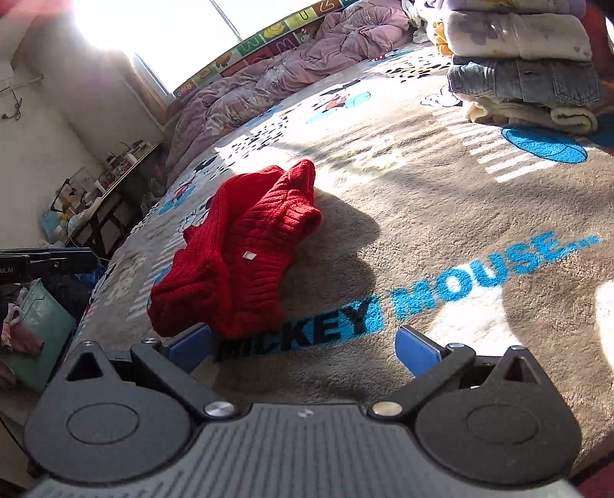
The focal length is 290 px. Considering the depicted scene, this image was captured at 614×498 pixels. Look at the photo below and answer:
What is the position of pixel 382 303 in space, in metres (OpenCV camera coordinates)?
(0.059, 0.034, 0.212)

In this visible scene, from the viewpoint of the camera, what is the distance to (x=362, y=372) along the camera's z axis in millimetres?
182

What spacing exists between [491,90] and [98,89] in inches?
91.64

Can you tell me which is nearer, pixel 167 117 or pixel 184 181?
pixel 184 181

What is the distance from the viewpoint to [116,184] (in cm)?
131.9

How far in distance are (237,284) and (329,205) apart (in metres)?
0.166

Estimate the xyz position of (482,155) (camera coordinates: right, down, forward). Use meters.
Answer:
(0.197, -0.115, 0.258)

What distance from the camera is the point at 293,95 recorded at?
1128mm

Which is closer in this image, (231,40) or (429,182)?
(429,182)

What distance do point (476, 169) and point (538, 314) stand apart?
0.177 metres

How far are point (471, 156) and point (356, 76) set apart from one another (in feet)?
2.540

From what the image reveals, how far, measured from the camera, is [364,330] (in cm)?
20.5

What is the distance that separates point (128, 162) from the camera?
1520mm

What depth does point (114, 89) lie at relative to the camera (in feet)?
4.671

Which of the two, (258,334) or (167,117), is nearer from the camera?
(258,334)

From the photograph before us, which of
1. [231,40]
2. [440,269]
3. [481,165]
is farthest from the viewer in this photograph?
[231,40]

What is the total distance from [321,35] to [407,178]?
1.420 metres

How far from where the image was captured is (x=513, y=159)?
227mm

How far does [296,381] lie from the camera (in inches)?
8.03

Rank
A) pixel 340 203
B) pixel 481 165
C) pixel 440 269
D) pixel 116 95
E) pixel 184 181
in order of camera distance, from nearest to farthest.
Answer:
pixel 440 269
pixel 481 165
pixel 340 203
pixel 184 181
pixel 116 95

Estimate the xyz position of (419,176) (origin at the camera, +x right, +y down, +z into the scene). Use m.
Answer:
(0.128, -0.094, 0.294)

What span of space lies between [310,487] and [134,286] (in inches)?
24.10

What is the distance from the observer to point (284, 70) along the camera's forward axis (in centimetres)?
116.9
